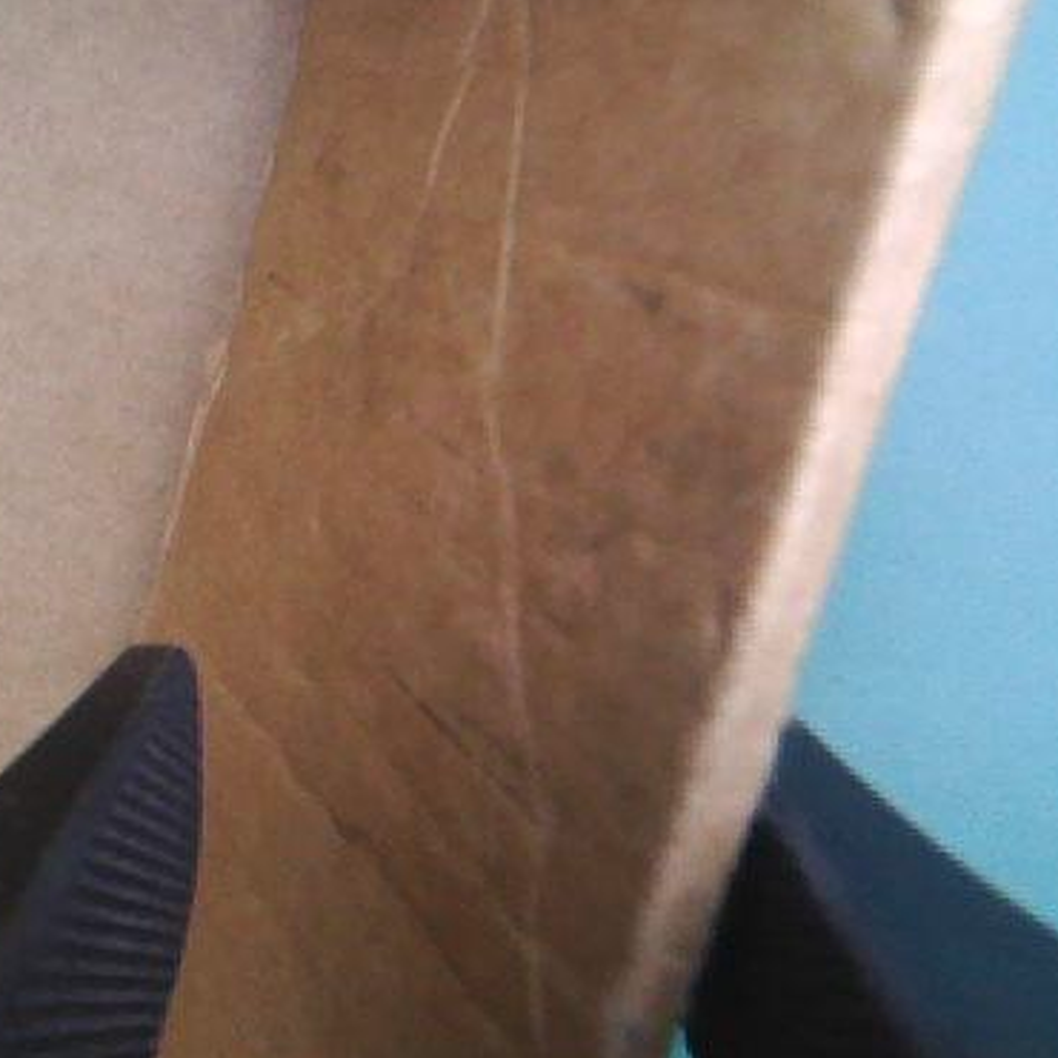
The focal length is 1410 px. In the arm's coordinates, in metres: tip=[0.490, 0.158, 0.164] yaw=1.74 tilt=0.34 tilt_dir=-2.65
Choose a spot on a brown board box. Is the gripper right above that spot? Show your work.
Brown board box: pixel (81, 224)
Going straight down, the gripper lands at: (427, 750)
Offset right in the image ≈ -0.053 m
Offset up in the image ≈ 0.050 m
Image right, in the arm's axes = (cos(yaw), sin(yaw)) = (cos(1.74), sin(1.74)) = (-0.168, 0.986)
Image up, in the arm's axes = (-sin(yaw), cos(yaw)) = (-0.986, -0.168)
Move = offset right × image right + offset up × image up = -0.053 × (-0.168, 0.986) + 0.050 × (-0.986, -0.168) = (-0.040, -0.061) m
Target = tip + move = (0.490, 0.158) + (-0.040, -0.061) = (0.450, 0.097) m
Distance to move = √((-0.040)² + (-0.061)²) = 0.073 m
Lined up (within 0.02 m)? 0.073 ≥ 0.02, so no
